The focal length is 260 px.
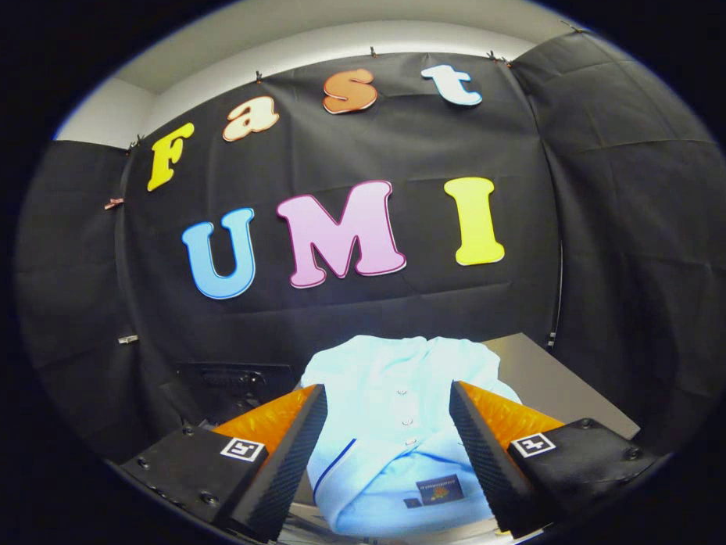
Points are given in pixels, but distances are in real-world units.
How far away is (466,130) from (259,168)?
2.311ft

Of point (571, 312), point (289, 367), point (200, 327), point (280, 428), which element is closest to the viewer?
point (280, 428)

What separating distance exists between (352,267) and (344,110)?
24.69 inches

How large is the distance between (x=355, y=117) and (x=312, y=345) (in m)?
0.870

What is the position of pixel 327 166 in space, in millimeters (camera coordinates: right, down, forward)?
(-119, -377, 735)

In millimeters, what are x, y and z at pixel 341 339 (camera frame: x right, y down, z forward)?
(-69, 238, 770)

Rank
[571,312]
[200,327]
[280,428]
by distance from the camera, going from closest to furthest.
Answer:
[280,428], [571,312], [200,327]

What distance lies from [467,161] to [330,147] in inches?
17.08

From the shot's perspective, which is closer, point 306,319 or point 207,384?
point 207,384

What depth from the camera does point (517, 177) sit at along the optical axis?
666 millimetres

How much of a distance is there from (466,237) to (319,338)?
573mm

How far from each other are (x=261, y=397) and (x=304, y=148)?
0.818 meters

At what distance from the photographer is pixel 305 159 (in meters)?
0.742

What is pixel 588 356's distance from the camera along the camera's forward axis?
570 mm

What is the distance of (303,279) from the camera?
76.8cm

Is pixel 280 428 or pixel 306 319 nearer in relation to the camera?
pixel 280 428

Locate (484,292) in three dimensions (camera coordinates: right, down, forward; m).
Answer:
(0.368, 0.067, 0.717)

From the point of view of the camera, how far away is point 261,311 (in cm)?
79.4

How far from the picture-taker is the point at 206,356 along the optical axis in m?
0.842

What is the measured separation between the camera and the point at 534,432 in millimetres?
64

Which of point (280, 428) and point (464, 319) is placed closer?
point (280, 428)

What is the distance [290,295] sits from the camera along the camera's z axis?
0.778 m

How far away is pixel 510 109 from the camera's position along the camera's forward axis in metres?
0.634
